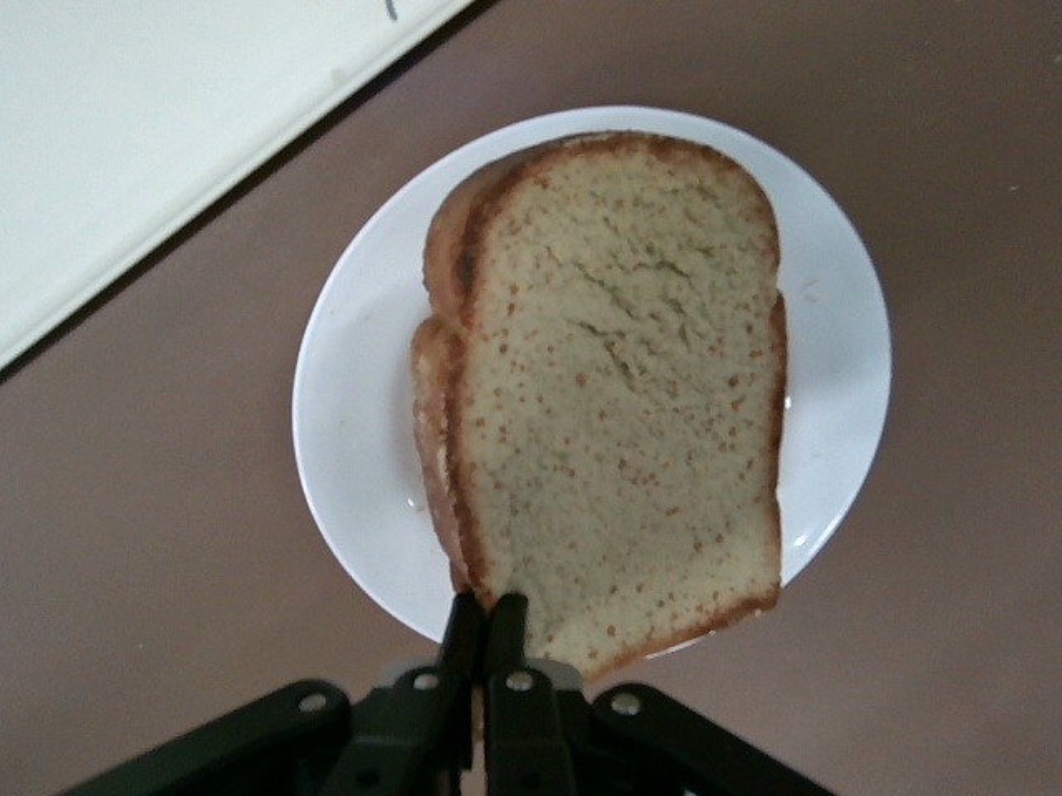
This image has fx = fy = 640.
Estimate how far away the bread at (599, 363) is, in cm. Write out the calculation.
True size ~ 13.1 cm
Edges: (591, 134), (610, 669)
Size in pixels = sqrt((610 - 591)**2 + (669 - 134)**2) = 535 px
Distance = focal length * true size / size in pixels = 640 * 13.1 / 535 = 15.7 cm
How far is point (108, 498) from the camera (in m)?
0.256
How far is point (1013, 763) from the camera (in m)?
0.393
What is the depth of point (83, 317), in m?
0.230
